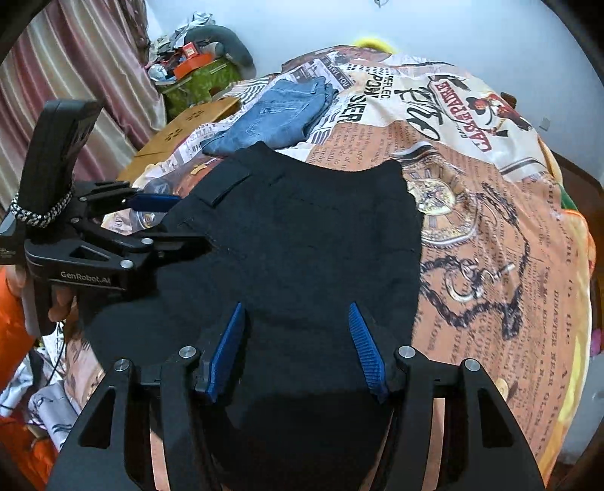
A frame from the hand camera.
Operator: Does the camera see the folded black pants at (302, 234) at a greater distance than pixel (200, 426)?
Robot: yes
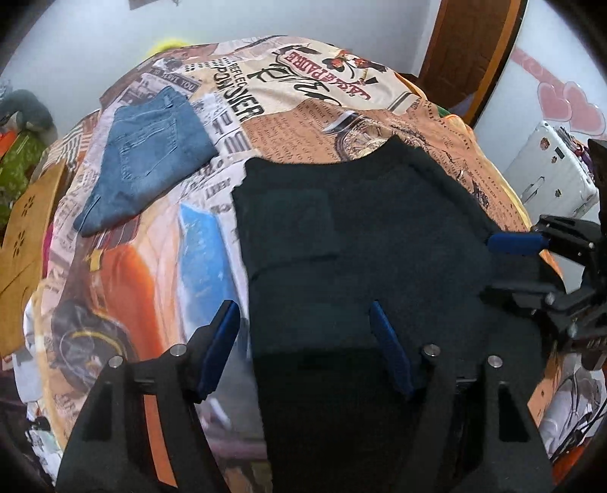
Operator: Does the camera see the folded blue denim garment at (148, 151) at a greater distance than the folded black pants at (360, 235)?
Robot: yes
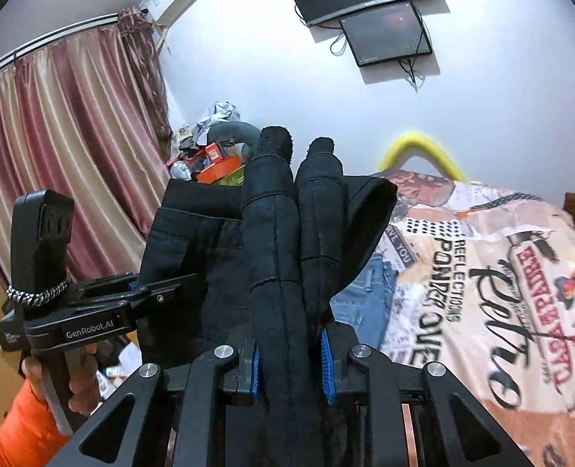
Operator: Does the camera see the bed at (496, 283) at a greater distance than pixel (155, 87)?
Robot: no
